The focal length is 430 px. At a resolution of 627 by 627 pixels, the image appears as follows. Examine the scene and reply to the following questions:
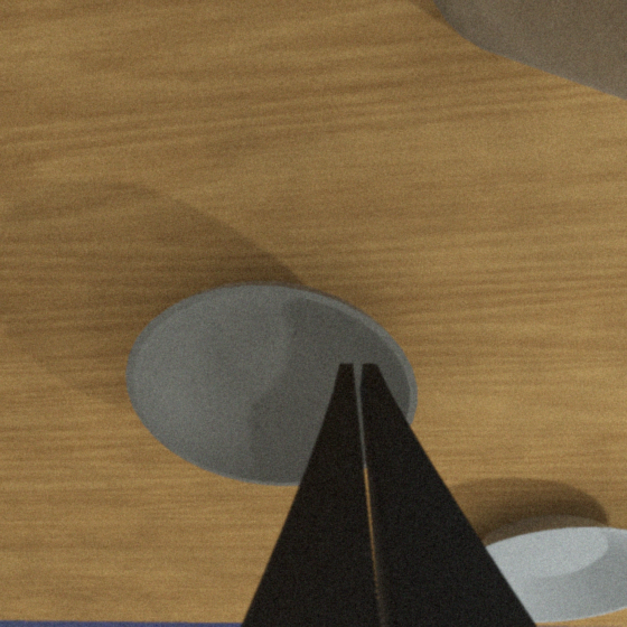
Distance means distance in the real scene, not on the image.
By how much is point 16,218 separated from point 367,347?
14.4 centimetres

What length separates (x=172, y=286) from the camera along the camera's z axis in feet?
0.573

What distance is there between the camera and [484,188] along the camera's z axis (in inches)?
5.74

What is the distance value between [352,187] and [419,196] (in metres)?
0.024

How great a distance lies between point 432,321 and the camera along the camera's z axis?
0.593ft

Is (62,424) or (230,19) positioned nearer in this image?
(230,19)

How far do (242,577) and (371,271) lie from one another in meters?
0.297

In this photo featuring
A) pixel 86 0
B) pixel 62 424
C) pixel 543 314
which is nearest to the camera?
pixel 86 0

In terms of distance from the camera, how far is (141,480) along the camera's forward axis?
0.262 metres

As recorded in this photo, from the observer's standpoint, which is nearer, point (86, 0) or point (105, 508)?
point (86, 0)

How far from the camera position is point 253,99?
0.432 ft

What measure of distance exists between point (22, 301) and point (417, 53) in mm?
180

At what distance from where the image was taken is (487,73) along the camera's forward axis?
0.125m

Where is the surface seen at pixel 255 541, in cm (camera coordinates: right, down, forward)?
(-4.1, 16.2, 30.3)

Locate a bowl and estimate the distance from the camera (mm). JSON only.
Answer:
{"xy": [255, 375], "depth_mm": 198}

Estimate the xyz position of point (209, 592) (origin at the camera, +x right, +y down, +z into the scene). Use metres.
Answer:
(-0.088, 0.237, 0.361)

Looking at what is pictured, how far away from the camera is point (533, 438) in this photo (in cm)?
22.4

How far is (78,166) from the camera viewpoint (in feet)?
0.480

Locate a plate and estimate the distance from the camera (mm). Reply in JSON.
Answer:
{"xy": [562, 565], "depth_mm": 300}
